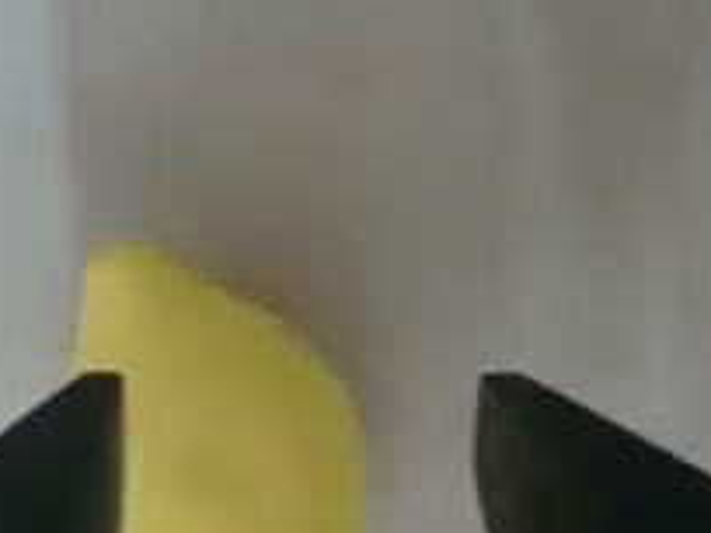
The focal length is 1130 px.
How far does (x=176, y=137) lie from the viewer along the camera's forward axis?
0.168 m

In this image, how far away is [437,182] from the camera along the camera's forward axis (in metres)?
0.171

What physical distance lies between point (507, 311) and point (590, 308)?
0.013m

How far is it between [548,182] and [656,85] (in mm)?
20

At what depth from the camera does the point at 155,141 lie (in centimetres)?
16.8

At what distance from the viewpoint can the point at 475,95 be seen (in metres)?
0.168

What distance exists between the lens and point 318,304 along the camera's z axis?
176mm

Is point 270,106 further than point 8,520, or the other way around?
point 270,106

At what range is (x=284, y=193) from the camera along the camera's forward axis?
17.1cm

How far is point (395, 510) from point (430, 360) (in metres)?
0.026

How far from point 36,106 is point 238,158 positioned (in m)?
0.031

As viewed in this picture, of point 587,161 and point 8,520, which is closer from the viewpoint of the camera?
point 8,520

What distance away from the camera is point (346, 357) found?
178 millimetres

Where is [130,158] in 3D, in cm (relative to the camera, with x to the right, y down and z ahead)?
(-3.4, -1.6, 16.8)

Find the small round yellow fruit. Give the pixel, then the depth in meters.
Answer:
(217, 454), 0.162 meters

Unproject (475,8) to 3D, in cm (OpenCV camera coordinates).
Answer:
(1.7, -3.7, 16.5)

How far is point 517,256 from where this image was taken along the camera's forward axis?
0.574 ft
